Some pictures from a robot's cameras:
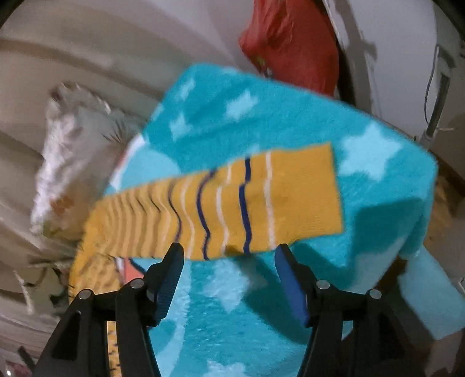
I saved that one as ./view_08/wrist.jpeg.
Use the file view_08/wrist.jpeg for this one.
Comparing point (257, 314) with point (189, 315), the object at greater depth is point (189, 315).
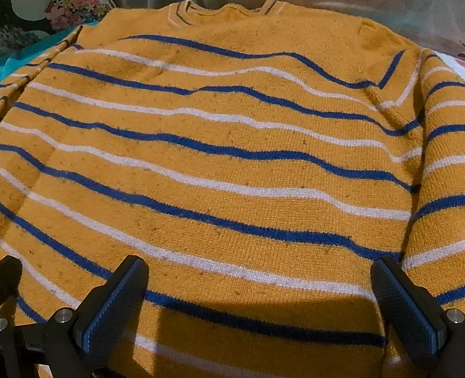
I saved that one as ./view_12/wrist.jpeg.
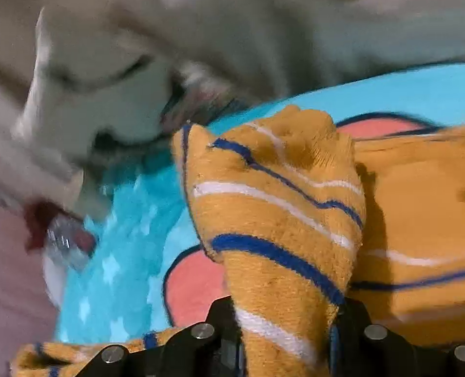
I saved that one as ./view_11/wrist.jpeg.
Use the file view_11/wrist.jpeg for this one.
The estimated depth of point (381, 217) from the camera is 15.7 cm.
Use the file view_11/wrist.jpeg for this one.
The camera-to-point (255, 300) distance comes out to 7.9 cm.
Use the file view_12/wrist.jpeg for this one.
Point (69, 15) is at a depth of 28.8 cm.
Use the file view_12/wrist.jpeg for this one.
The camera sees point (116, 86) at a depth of 17.6 cm.
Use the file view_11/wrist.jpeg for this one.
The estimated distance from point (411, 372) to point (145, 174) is 52.7 cm.
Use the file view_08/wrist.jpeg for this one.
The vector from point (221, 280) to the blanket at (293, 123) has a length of 15.9 cm.
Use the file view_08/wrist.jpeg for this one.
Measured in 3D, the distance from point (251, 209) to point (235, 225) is 2.0 cm.
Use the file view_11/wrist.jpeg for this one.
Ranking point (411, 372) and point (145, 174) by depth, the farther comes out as point (145, 174).
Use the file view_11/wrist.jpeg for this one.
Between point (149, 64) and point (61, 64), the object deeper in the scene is point (149, 64).
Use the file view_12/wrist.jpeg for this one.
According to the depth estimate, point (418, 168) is 11.3 cm from the camera.
